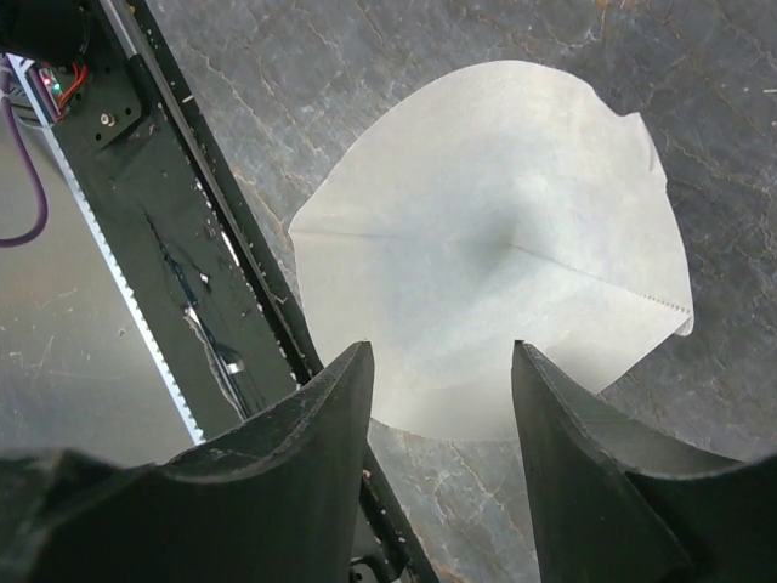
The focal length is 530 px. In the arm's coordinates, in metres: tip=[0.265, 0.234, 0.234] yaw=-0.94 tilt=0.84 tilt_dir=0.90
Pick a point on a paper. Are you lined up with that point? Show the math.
Paper: pixel (483, 231)
Where the gripper would land if lowered straight down: (469, 335)
Error right in the image ≈ 0.002 m
Error up in the image ≈ 0.035 m
Image right, in the arm's axes = (cos(yaw), sin(yaw)) = (cos(-0.94), sin(-0.94)) = (0.590, -0.808)
Image up, in the arm's axes = (-sin(yaw), cos(yaw)) = (0.808, 0.590)
Move = error right * image right + error up * image up = 0.002 * (0.590, -0.808) + 0.035 * (0.808, 0.590) = (0.029, 0.019) m
Target = tip + move = (0.265, 0.234) + (0.029, 0.019) = (0.294, 0.253) m
Length of the move = sqrt(0.029^2 + 0.019^2) = 0.035 m
Lined up (within 0.02 m)? 0.035 >= 0.02, so no
